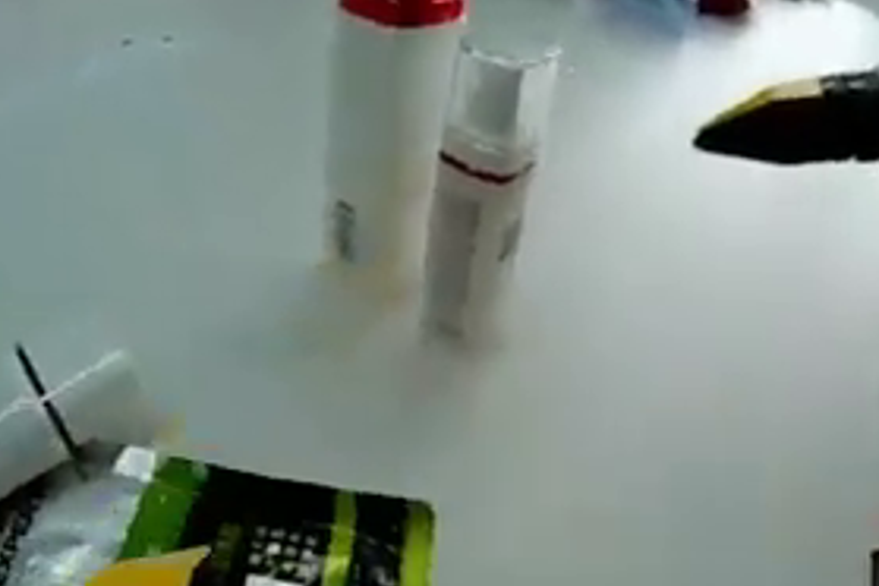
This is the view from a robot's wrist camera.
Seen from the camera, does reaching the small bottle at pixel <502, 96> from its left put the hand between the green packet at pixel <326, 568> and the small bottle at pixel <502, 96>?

yes

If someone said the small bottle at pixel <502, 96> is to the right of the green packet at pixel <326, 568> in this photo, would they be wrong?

no

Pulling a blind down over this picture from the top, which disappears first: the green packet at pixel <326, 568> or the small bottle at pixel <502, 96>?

the small bottle

